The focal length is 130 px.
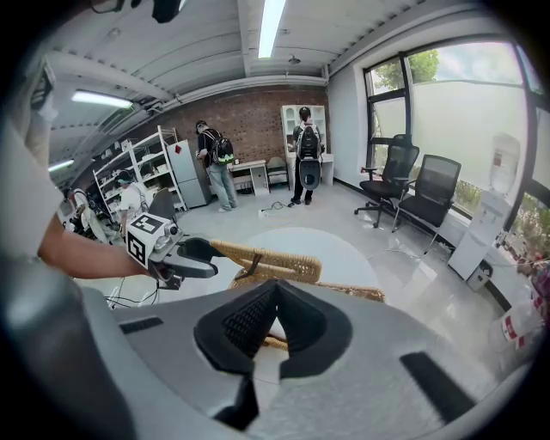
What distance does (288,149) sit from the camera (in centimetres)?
285.0

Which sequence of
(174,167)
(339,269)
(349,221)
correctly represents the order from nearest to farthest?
(339,269) → (349,221) → (174,167)

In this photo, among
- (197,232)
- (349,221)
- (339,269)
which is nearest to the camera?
(339,269)

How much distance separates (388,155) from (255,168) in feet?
8.408

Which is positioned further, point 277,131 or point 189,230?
point 277,131

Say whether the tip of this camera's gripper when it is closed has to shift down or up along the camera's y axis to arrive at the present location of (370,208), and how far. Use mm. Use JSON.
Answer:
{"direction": "up", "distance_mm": 155}

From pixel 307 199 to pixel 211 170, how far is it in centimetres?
171.6

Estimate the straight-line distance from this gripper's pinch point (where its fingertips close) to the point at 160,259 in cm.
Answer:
20.2

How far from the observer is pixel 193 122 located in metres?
2.429

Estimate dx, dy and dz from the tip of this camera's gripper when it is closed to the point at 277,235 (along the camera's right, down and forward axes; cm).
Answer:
(1.5, 3.2, 42.9)

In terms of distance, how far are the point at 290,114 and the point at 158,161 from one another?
351.2 centimetres

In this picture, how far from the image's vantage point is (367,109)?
70.94 inches

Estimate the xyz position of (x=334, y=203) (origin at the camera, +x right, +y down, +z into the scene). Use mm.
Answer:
(1046, -216, 2154)

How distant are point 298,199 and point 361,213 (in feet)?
3.507

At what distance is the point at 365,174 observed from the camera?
227.8 centimetres

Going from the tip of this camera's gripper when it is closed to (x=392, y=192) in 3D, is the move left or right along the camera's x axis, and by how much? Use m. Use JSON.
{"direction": "right", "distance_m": 1.377}

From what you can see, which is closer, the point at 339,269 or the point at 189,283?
the point at 339,269

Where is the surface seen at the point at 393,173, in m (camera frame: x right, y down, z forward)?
(1.613, -0.580, 1.364)

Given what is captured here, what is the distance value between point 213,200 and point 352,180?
336.7cm

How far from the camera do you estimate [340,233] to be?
1471mm

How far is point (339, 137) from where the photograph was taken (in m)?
2.649

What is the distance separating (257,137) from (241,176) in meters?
1.044

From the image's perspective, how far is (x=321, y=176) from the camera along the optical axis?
10.900ft

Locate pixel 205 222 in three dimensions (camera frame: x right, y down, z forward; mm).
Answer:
(-1264, 121, 2196)

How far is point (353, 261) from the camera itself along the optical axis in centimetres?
36.1

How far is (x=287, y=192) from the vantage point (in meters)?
2.932

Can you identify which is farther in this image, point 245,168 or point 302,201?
point 245,168
